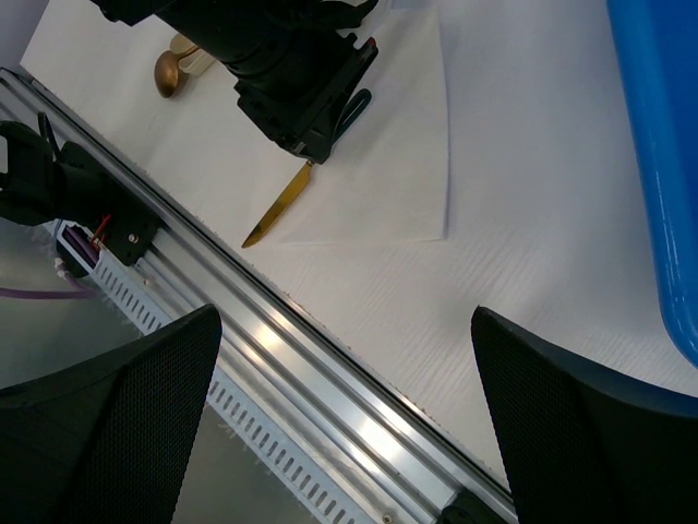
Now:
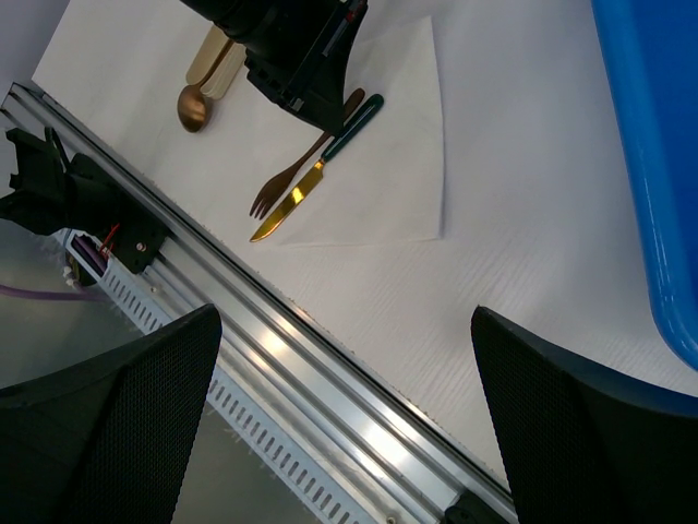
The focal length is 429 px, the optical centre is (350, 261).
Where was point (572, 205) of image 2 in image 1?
[576, 199]
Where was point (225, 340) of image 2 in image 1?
[222, 337]
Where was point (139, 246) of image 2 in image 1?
[131, 237]
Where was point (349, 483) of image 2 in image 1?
[345, 480]
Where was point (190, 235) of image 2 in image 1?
[183, 226]
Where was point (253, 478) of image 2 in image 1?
[248, 474]
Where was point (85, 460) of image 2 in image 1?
on the gripper
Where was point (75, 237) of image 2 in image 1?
[66, 228]
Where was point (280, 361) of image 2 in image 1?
[275, 356]
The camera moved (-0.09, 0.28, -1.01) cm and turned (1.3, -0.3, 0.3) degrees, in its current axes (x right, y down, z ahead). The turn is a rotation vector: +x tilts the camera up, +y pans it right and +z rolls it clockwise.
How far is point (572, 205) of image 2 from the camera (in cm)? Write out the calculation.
In image 1: (576, 199)
Lens distortion: small
Corrected for the turn = (576, 199) rotated by (-1.3, 0.3, -0.3) degrees = (578, 208)
Disparity in x = 578 - 572 = 6 px, too small to triangulate
Estimated depth ≈ 33.8 cm
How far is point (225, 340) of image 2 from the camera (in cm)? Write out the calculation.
In image 1: (222, 337)
Lens distortion: small
Corrected for the turn = (222, 337) rotated by (-1.3, 0.3, -0.3) degrees = (224, 348)
Disparity in y = 348 - 340 = 8 px, too small to triangulate
Estimated depth ≈ 45.5 cm
